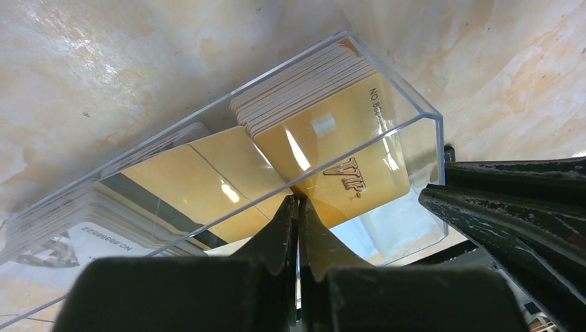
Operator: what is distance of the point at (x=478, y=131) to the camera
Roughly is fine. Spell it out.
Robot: one hundred ninety-eight millimetres
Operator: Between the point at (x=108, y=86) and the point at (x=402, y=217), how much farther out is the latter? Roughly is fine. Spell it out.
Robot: one hundred twenty-three millimetres
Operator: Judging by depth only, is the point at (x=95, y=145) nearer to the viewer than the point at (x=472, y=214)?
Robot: no
